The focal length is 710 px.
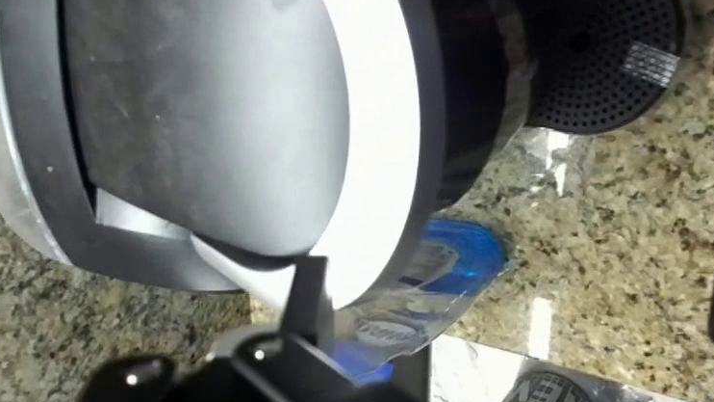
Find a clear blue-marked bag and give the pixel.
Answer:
(438,279)

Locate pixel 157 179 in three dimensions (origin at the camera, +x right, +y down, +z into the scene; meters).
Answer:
(-0.074, -0.008, 0.266)

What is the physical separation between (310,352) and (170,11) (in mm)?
162

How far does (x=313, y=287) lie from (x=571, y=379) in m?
0.646

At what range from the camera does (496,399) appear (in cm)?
77.3

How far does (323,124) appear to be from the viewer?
22.3cm

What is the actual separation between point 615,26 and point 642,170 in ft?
0.341

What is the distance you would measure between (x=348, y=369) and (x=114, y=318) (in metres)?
0.246

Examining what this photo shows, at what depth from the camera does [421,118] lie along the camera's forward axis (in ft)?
0.664

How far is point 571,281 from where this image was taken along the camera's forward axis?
0.523 meters

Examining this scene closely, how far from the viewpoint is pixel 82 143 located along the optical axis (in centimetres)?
28.4

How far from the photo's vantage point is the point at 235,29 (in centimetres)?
22.9

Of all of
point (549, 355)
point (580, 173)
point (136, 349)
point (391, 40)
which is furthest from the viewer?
point (136, 349)

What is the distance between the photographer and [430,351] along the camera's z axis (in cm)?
80.2

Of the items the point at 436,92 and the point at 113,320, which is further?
the point at 113,320

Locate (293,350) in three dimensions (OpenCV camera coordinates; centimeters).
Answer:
(-1.0, 2.5, 11.7)

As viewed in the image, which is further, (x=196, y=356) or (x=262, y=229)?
(x=196, y=356)

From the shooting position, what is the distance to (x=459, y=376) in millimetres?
784
